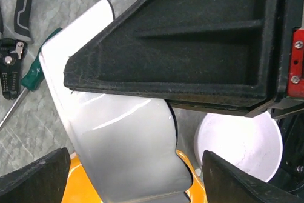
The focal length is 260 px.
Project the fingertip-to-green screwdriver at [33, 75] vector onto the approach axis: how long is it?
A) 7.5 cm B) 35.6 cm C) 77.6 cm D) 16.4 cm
D)
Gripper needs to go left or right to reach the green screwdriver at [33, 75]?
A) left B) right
A)
